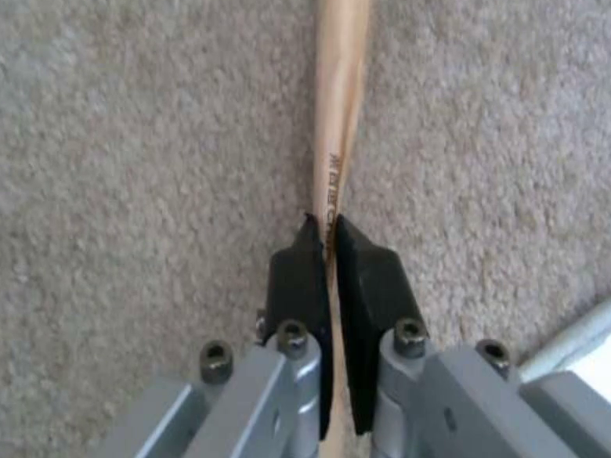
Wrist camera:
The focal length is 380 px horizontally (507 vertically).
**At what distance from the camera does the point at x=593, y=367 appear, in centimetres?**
about 17.0 cm

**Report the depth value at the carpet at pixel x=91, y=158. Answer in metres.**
about 0.117 m

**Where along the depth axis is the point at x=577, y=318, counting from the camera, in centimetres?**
about 17.8 cm

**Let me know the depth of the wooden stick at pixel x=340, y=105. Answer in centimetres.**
about 13.4 cm

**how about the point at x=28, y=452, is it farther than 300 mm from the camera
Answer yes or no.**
no

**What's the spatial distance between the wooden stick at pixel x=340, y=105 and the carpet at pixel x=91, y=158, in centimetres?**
about 8.2 cm

